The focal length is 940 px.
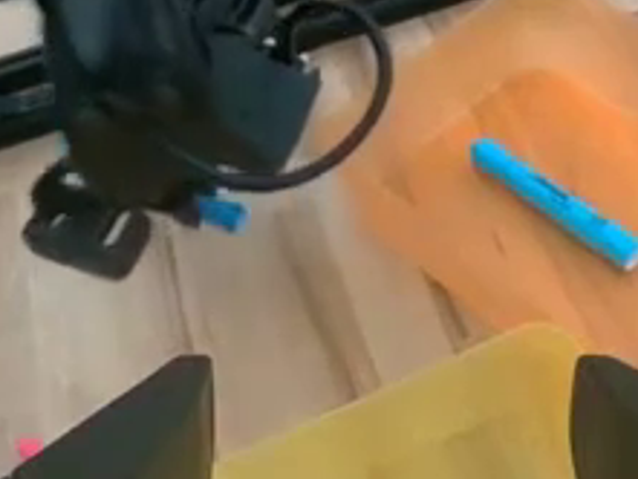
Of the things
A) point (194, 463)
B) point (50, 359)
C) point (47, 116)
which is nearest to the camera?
point (194, 463)

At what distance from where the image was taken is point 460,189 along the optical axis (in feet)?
1.868

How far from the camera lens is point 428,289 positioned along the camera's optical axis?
53.0 centimetres

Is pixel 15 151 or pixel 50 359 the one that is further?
pixel 15 151

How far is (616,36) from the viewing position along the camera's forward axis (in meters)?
0.563

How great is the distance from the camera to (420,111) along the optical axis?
0.586m

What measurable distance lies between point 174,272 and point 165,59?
0.829 ft

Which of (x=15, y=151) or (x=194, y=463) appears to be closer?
(x=194, y=463)

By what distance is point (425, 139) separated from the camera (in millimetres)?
595

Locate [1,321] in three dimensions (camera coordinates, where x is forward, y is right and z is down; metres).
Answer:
(0.568, -0.194, 0.050)

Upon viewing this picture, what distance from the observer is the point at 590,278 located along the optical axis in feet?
1.697

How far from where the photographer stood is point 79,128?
1.092ft

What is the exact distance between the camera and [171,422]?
8.4 centimetres

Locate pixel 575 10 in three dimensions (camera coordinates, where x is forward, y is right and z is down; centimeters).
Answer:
(57.6, 15.8, -14.2)

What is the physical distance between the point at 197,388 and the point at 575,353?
14.14 inches

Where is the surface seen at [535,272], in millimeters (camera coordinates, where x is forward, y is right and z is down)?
(524, 121, 19)

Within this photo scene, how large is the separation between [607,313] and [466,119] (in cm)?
16.4

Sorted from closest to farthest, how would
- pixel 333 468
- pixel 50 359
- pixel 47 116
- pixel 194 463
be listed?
pixel 194 463
pixel 333 468
pixel 50 359
pixel 47 116

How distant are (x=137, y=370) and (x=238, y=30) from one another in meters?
0.208

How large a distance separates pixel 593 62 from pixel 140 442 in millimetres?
560

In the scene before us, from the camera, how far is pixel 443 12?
66.0cm

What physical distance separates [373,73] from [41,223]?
282 millimetres
